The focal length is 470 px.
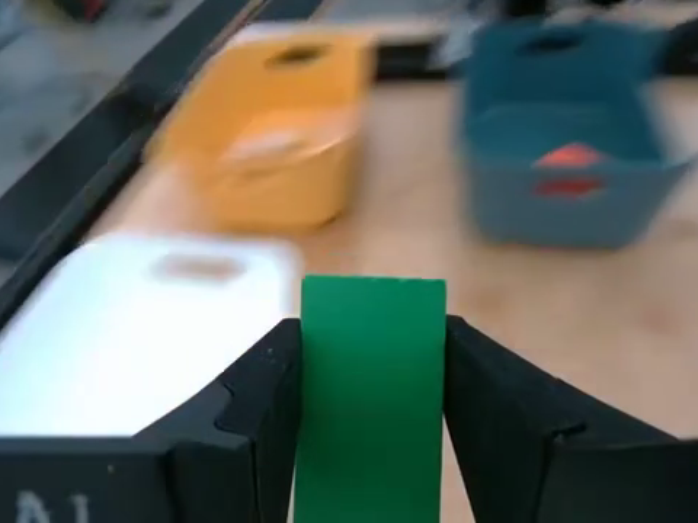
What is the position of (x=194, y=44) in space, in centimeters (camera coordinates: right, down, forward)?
(-96.9, -135.7, 288.5)

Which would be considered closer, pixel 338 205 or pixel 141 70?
pixel 338 205

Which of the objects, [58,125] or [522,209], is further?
[58,125]

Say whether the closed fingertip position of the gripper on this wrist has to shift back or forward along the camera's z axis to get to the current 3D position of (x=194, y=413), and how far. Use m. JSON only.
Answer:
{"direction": "back", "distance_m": 0.047}

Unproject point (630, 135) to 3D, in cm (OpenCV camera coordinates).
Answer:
(22.6, -10.1, 39.2)

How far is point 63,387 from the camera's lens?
0.839 ft

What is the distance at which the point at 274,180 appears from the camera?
0.331 m

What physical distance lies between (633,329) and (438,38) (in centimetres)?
40.1

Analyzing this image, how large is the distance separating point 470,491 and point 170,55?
3210 mm

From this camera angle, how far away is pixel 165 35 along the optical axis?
9.992 feet

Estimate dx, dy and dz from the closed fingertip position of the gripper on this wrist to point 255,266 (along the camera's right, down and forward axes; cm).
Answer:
(-5.5, -1.7, 14.8)

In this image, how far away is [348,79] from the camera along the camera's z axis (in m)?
0.456

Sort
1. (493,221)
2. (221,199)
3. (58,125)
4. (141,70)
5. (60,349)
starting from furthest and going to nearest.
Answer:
1. (141,70)
2. (58,125)
3. (221,199)
4. (493,221)
5. (60,349)

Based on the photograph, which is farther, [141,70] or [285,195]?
[141,70]

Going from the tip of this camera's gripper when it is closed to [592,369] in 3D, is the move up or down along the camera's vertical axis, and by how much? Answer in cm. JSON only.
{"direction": "down", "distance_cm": 4.1}

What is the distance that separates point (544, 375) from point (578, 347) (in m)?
0.229

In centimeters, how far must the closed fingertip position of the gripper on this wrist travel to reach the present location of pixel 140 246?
20.6

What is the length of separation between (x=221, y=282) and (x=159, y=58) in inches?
118.35

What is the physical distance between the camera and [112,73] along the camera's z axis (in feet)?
8.927

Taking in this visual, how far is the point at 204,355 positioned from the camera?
29.7 centimetres

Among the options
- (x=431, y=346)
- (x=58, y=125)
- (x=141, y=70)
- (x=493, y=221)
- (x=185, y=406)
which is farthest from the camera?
(x=141, y=70)

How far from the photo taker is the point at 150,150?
47.6 centimetres

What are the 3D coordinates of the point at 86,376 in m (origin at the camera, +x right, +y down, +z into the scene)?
(-0.158, 0.070, 0.273)

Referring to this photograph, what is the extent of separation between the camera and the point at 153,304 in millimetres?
304

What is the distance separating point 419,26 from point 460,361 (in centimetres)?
59.4

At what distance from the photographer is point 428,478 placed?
92 millimetres

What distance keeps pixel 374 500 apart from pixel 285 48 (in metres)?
0.449
